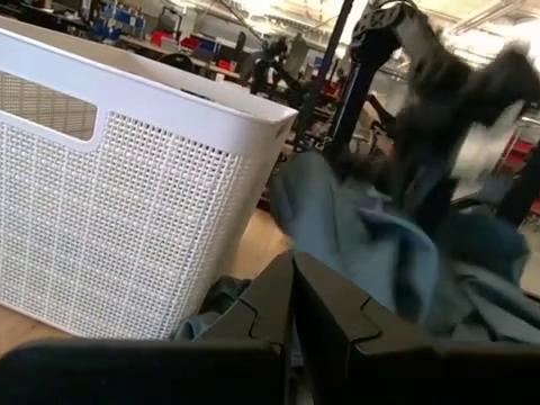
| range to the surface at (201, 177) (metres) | 0.206 |
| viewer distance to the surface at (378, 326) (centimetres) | 6.3 |
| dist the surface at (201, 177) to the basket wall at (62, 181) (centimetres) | 9.6 |
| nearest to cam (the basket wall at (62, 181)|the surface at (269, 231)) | basket wall at (62, 181) |
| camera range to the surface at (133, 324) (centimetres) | 25.3 |
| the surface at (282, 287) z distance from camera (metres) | 0.081 |
